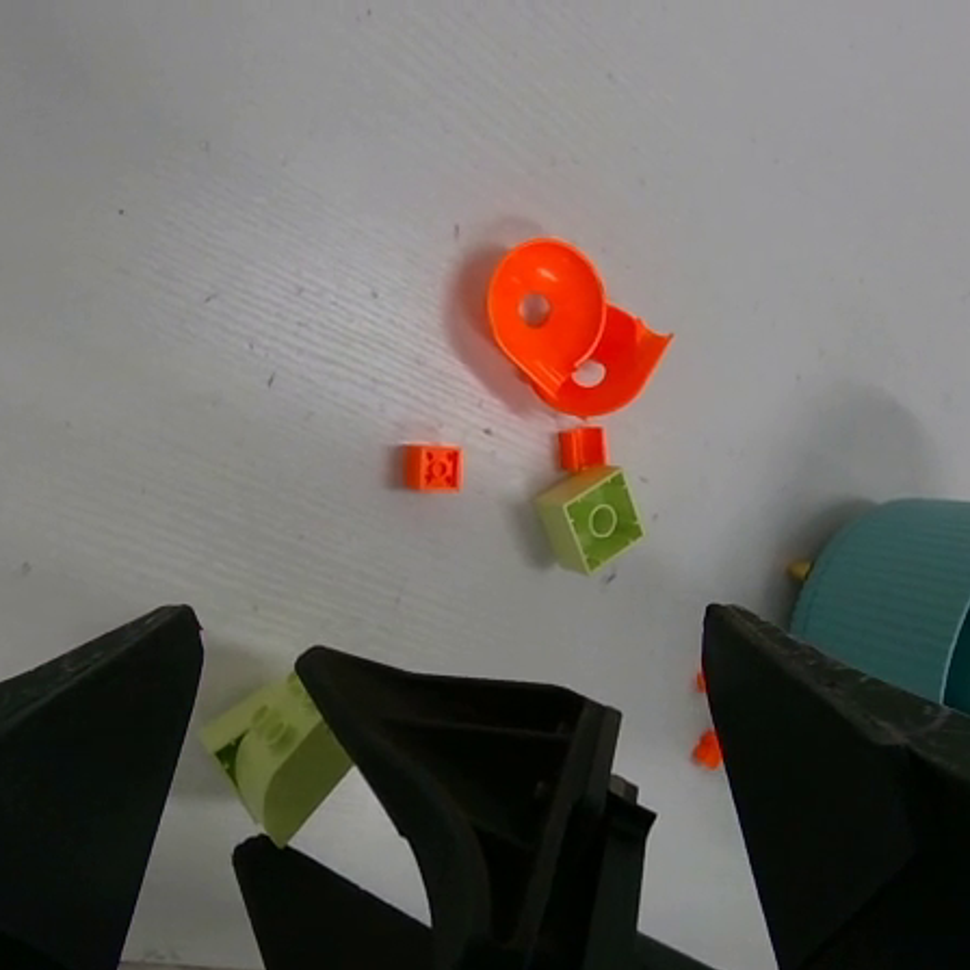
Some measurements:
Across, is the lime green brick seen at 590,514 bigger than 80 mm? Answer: no
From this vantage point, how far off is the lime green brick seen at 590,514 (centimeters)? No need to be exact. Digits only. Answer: 33
